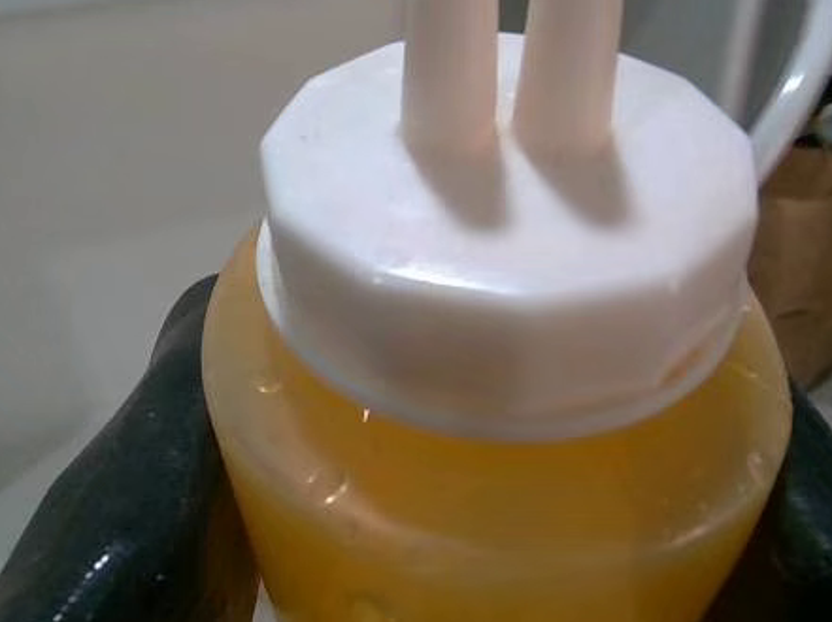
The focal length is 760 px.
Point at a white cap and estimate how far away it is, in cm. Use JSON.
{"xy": [404, 230], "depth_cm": 5.5}
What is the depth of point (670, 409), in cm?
6.0
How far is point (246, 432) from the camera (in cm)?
6.0
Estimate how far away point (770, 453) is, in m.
0.060
